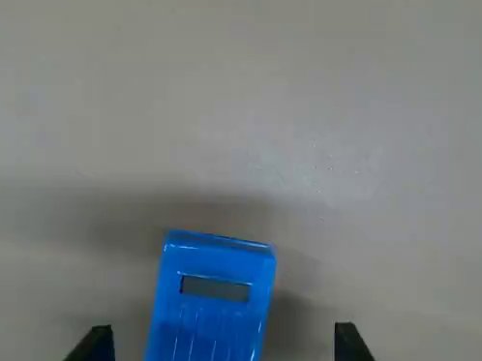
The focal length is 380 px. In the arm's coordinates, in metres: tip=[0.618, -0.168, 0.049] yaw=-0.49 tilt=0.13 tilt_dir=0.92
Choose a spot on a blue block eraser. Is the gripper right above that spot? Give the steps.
Blue block eraser: at (208, 325)
Where the gripper would land: (228, 317)
Error right in the picture ≈ -0.008 m
Error up in the picture ≈ -0.003 m
Picture right, in the arm's axes = (cos(yaw), sin(yaw)) = (cos(-0.49), sin(-0.49)) = (0.882, -0.471)
Picture up, in the arm's axes = (-sin(yaw), cos(yaw)) = (0.471, 0.882)
Move = error right × picture right + error up × picture up = -0.008 × (0.882, -0.471) + (-0.003) × (0.471, 0.882) = (-0.008, 0.001) m
Goal = tip + move = (0.618, -0.168) + (-0.008, 0.001) = (0.610, -0.167) m
Length of the move = √((-0.008)² + 0.001²) = 0.008 m
Lined up (within 0.02 m)? 0.008 < 0.02, so yes
